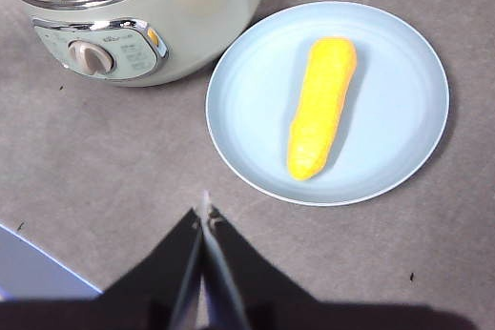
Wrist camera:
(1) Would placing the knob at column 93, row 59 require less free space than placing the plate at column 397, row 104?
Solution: yes
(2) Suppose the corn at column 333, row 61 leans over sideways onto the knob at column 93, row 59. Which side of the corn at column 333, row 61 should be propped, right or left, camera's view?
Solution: left
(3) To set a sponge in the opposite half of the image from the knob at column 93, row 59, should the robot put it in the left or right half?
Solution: right
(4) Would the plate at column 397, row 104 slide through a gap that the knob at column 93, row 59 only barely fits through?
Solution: no
